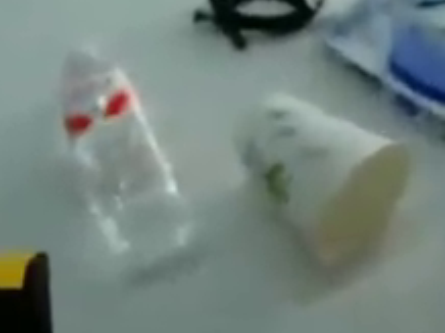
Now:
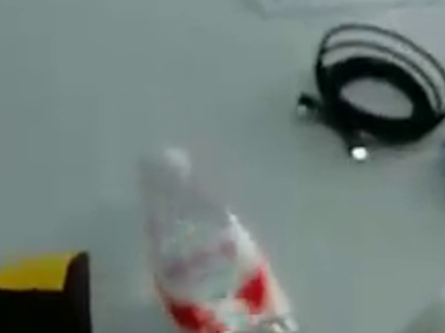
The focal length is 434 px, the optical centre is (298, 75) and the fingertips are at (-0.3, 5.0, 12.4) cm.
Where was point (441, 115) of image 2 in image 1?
[316, 10]
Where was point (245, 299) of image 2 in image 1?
[111, 107]
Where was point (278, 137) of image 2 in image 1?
[179, 46]
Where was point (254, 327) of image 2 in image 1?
[117, 129]
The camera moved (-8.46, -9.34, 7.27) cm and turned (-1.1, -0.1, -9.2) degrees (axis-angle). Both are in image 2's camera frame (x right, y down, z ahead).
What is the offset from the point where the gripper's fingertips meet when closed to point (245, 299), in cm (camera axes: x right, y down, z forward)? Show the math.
Match in image 1: (111, 107)
Lens distortion: too large to triangulate
Depth ≈ 15.7 cm
Right of the camera ≈ -2.1 cm
Down from the camera ≈ 9.0 cm
Offset = (right, down, depth) − fingertips = (-2.1, 9.0, 15.7) − (-0.3, 5.0, 12.4) = (-1.8, 4.0, 3.3) cm
Between the fingers? no
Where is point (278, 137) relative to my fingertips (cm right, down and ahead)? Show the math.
Match in image 1: (179, 46)
Lens distortion: small
Without the rotation = (179, 46) rotated by (1.1, 0.1, 9.2) degrees = (186, 19)
Disparity in y = 19 − 137 = -118 px
Pixels from centre = 19 − 75 = -56 px
Depth = (focal length × move down − pixels from centre × move ahead) / disparity = (434 × (-9.34) − (-56) × 7.27) / (-118) = (-4053.56 − (-407.12)) / (-118) = -3646.44 / (-118) = 30.9 cm
Right of the camera = (x − centre x) × depth / focal length = (278 − 298) × 30.9 / 434 = -1.4 cm
Down from the camera = (y − centre y) × depth / focal length = (137 − 75) × 30.9 / 434 = 4.4 cm
Offset = (right, down, depth) − fingertips = (-1.4, 4.4, 30.9) − (-0.3, 5.0, 12.4) = (-1.1, -0.6, 18.5) cm
Between the fingers? no
